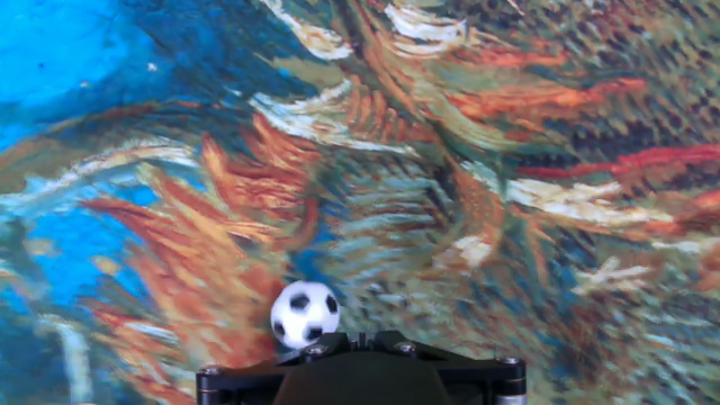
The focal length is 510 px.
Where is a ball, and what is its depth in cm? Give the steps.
Location: (306, 307)
Edges: (273, 329), (335, 295)
Apparent size = sqrt((335 - 273)^2 + (329 - 295)^2) = 71 px
Real size ≈ 3.6 cm
Distance from the camera = focal length * real size / apparent size = 510 * 3.6 / 71 = 25.9 cm
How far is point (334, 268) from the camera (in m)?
0.286
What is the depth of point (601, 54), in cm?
27.7
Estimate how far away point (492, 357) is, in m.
0.295
